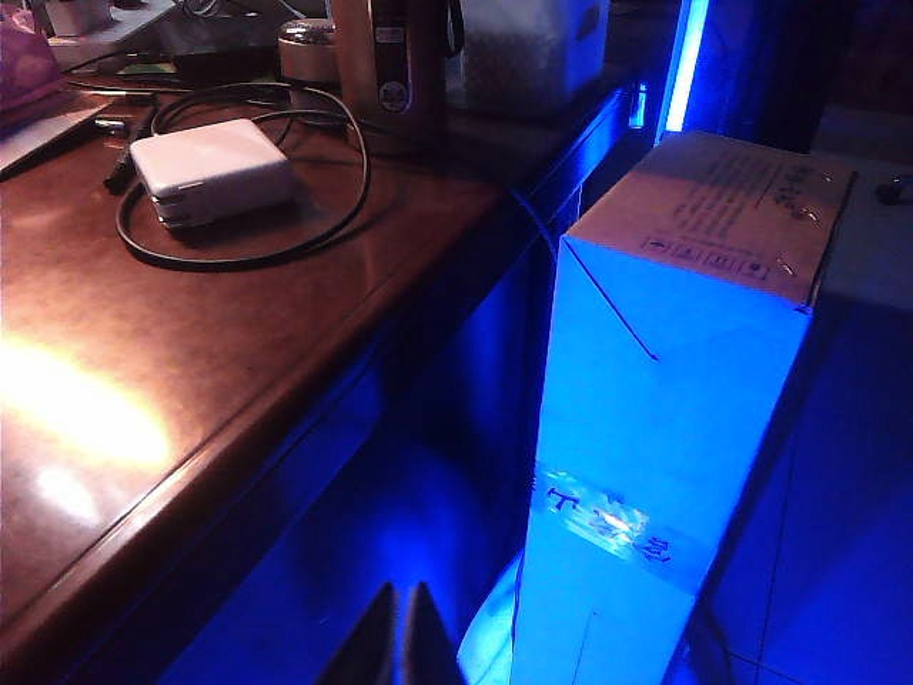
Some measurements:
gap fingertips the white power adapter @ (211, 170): 343 mm
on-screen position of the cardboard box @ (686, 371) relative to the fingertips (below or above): Above
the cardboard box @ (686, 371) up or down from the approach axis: Down
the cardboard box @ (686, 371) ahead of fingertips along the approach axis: 200 mm
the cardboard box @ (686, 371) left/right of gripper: Right
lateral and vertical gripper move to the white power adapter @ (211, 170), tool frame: Left 145 mm, then down 32 mm
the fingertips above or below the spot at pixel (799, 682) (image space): Above
